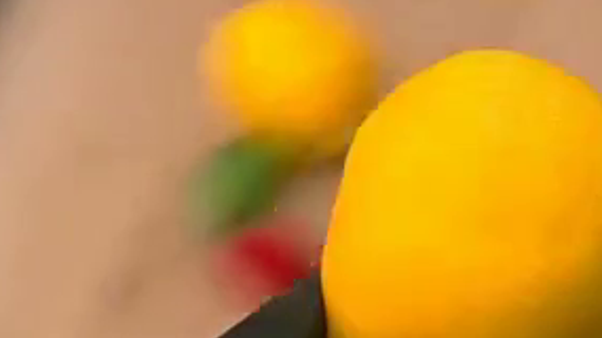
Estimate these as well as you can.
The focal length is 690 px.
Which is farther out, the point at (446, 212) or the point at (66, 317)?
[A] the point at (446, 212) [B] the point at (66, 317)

[B]

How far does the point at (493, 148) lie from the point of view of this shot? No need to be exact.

3 in

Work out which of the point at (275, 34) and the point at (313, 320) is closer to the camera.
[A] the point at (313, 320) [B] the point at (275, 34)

[A]

